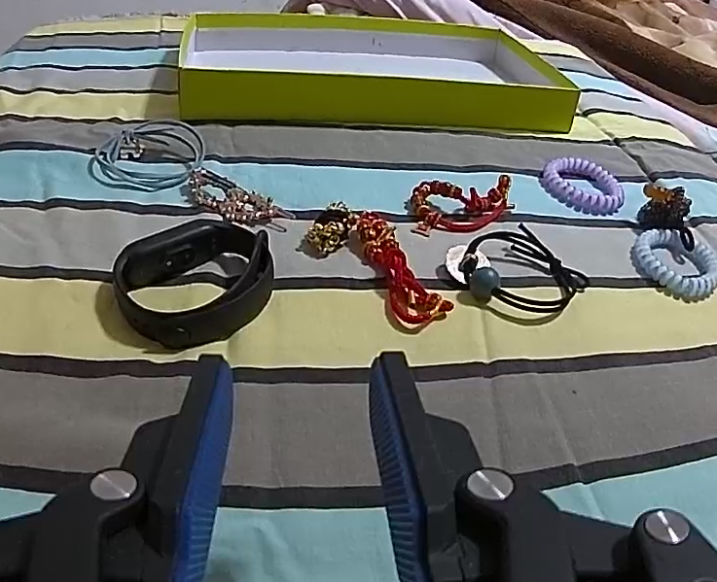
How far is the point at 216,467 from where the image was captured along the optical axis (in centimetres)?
9.5

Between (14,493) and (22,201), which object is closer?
(14,493)

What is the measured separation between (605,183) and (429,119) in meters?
0.12

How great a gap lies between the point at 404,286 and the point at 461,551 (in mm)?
171

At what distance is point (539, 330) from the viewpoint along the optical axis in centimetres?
23.9

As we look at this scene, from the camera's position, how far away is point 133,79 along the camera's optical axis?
398 mm

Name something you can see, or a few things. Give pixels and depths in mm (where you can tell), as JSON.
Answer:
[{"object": "bead", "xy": [517, 273], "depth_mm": 269}, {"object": "green box", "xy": [376, 103], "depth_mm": 364}, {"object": "purple coil tie", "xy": [582, 183]}, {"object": "pale blue coil tie", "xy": [677, 265]}, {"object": "red knotted charm", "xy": [395, 273], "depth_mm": 248}, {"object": "black wristband", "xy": [193, 283], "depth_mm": 236}]

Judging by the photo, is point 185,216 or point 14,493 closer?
point 14,493

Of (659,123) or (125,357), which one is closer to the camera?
(125,357)

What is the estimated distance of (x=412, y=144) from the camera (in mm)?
358

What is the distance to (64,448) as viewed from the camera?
0.538 feet

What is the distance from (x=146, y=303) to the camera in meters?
0.22

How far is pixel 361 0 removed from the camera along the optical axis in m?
0.79

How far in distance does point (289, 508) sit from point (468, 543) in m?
0.10

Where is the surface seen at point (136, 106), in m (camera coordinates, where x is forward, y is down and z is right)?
(0.361, -0.120, -0.145)

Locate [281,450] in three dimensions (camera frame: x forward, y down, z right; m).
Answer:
(0.179, 0.050, -0.023)

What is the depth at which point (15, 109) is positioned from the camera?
13.36 inches

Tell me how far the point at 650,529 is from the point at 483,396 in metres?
0.14
